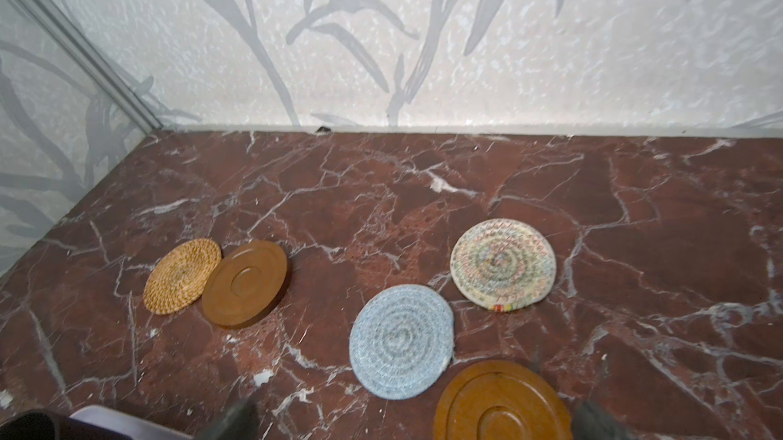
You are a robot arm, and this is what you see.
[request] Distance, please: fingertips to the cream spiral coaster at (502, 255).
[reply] Roughly 10.6 inches
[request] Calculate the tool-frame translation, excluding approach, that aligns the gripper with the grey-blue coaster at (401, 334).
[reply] 0.2 inches to the left / 5.5 inches down
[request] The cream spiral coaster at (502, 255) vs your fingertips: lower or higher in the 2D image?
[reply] Higher
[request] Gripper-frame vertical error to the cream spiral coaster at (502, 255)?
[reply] 3.5 inches down
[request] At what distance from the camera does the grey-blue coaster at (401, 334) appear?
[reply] Roughly 12.5 inches
